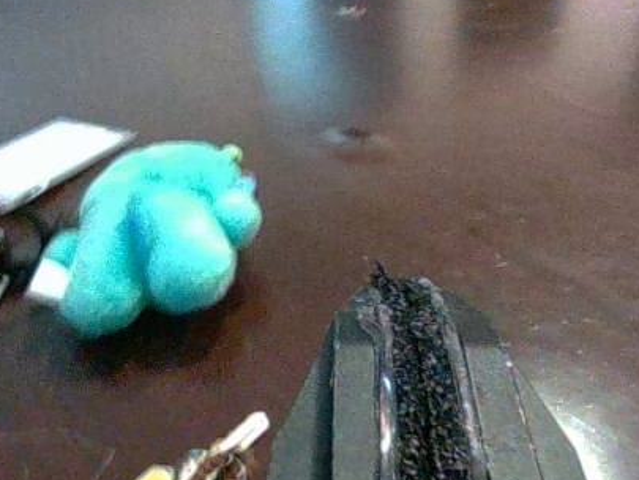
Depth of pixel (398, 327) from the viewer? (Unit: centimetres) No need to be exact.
about 9 centimetres
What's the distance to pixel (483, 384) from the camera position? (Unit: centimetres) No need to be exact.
about 8 centimetres
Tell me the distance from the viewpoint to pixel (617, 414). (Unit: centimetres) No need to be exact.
about 19 centimetres
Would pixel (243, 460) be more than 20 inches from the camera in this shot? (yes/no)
no
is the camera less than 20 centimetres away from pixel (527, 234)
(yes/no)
no
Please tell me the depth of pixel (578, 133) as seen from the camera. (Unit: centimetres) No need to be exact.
about 34 centimetres
